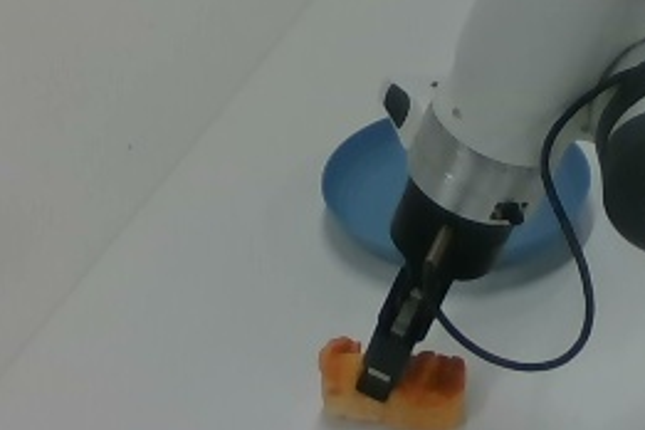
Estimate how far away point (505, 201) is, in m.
0.901
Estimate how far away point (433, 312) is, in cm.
98.1
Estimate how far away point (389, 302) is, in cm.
98.7
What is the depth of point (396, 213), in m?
0.957
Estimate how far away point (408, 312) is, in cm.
95.4
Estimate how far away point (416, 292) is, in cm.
95.9
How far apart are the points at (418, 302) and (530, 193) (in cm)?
10.7
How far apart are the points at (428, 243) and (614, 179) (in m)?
0.154
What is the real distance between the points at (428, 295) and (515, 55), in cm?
18.4
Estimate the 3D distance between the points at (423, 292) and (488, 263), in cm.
4.5
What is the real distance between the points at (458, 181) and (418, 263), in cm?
7.3
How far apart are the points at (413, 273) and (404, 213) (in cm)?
3.8
